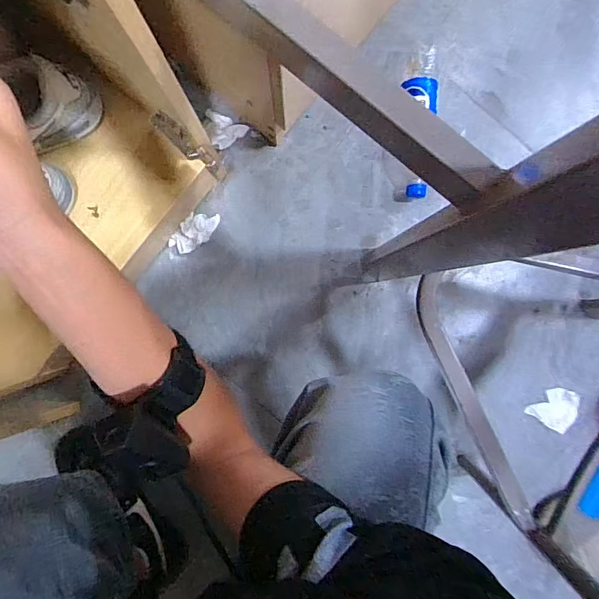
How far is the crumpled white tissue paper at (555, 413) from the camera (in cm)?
69.6
